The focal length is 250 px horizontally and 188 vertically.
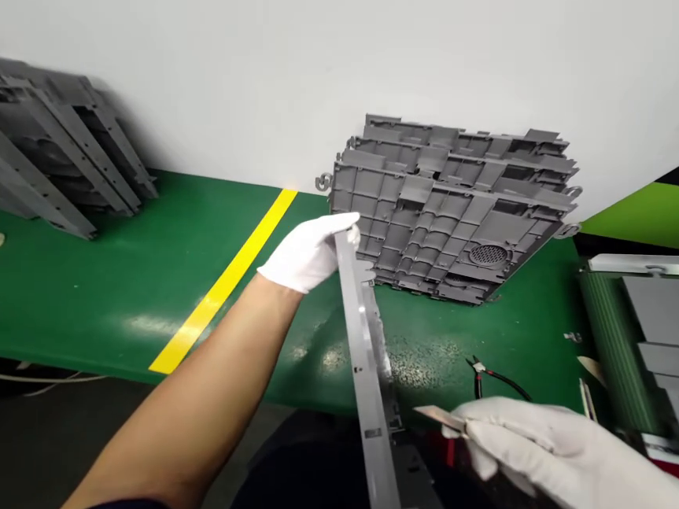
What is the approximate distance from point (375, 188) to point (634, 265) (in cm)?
62.7

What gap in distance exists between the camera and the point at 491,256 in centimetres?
46.5

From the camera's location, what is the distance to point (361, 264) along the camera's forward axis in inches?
9.61

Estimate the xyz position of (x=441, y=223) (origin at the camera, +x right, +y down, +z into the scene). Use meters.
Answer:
(0.179, -0.073, 0.420)

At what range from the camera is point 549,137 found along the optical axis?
435 millimetres

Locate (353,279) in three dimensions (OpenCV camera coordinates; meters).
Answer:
(0.014, 0.031, 0.233)

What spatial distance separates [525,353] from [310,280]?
594 millimetres

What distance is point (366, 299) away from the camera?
0.390 meters

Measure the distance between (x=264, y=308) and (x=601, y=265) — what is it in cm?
75.2

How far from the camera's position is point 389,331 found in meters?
0.569

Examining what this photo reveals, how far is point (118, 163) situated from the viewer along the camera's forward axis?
718 mm

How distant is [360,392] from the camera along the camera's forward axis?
17.8cm

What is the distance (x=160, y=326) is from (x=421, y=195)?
67.9cm

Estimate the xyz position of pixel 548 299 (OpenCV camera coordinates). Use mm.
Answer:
(581, 167, 622)

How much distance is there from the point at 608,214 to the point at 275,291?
1255mm

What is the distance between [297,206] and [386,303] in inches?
18.68

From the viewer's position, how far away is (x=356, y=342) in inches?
7.93

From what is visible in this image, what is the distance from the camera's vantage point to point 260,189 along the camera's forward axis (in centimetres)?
86.4
